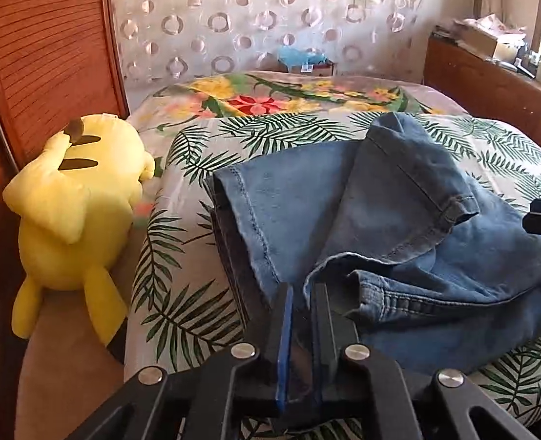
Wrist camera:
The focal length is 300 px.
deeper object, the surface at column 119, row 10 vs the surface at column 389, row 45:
The surface at column 389, row 45.
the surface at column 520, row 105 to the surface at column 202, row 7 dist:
2.00m.
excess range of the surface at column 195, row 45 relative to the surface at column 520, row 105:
0.61m.
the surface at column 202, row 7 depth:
1.56m.
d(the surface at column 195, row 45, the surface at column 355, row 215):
2.00m.
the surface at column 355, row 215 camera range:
0.21m.
